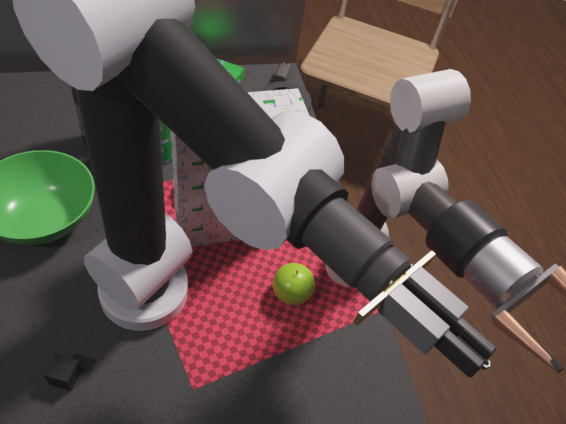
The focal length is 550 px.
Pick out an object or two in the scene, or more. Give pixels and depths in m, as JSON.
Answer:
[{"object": "bowl", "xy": [42, 196], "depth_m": 0.989}, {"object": "charger", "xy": [282, 73], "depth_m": 1.255}]

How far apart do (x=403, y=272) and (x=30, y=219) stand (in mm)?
703

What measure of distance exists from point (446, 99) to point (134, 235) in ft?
1.370

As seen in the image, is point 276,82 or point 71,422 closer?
point 71,422

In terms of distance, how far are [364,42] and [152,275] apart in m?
1.570

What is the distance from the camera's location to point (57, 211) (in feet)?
3.199

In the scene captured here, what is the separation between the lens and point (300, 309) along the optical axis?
0.917m

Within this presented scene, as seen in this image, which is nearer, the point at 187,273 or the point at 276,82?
the point at 187,273

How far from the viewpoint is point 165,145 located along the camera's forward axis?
104.2 cm

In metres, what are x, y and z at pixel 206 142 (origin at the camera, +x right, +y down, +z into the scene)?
(-0.074, -0.067, 0.531)

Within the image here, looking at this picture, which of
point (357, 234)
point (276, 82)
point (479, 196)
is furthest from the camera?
point (479, 196)

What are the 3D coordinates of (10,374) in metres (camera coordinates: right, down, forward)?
(-0.393, 0.235, 0.794)

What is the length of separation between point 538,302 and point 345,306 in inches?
53.09

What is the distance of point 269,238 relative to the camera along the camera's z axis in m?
0.574

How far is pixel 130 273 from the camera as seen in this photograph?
0.752 m

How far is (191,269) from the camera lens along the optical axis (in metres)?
0.938

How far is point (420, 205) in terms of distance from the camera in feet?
2.094

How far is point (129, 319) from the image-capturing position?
832 mm
